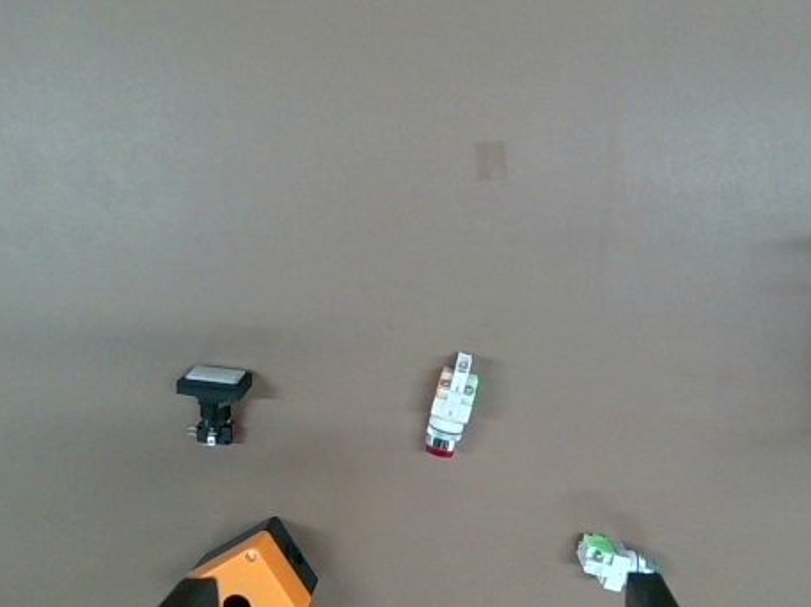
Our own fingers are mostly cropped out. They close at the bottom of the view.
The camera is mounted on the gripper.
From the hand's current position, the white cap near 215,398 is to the left.
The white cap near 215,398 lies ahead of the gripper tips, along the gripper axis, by 14.5 inches.
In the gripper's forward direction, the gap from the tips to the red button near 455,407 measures 14.5 inches.
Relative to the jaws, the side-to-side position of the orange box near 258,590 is 6.0 inches to the left.
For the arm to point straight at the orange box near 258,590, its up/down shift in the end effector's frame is 6.5 inches down.
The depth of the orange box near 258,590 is 20.5 inches.
